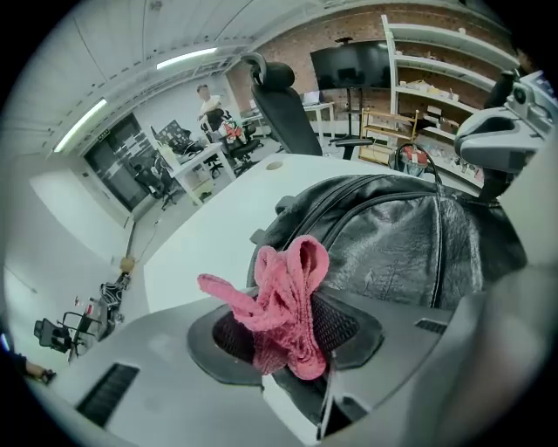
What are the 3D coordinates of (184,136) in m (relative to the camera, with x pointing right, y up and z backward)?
(-0.913, 0.803, -0.932)

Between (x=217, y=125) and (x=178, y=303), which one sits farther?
(x=217, y=125)

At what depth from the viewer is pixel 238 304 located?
0.200 feet

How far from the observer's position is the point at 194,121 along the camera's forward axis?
2.96m

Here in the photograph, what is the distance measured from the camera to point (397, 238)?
11.8cm

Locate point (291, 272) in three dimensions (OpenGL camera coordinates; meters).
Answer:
(0.006, -0.031, -0.079)

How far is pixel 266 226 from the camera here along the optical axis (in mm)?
252

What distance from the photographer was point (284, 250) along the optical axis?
164 millimetres

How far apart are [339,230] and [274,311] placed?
12.8cm

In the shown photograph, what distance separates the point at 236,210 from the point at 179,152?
55.16 inches

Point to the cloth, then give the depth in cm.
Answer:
(281, 306), 7.4 cm

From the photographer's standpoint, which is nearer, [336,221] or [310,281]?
[310,281]

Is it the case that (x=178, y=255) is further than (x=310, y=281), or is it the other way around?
(x=178, y=255)

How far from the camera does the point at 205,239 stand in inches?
10.73

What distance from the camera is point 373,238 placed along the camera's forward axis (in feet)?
0.45

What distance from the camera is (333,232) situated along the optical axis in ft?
0.54

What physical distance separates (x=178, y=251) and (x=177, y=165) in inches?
49.14

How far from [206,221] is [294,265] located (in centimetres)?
31.3
